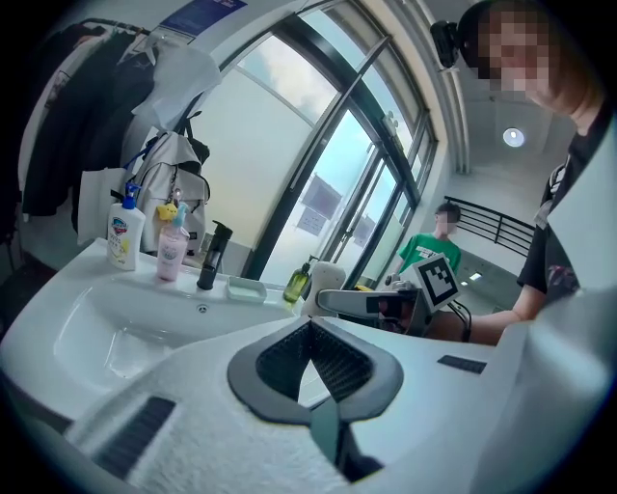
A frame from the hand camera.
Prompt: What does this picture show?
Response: A wide-angle view from a gripper shows a white sink with bottles on its edge, hanging clothes and a backpack, large windows, and two people on the right.

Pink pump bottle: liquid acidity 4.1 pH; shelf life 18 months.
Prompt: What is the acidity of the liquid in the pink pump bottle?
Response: The liquid in the pink pump bottle has a pH of 4.1.

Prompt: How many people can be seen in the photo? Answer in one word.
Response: Two

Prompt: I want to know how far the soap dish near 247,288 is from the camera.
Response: The soap dish near 247,288 sits 0.435 m from the camera.

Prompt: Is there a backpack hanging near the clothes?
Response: Yes, there is.

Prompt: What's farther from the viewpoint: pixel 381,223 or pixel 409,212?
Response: Of pixel 381,223 and pixel 409,212, the camera is farther from pixel 409,212.

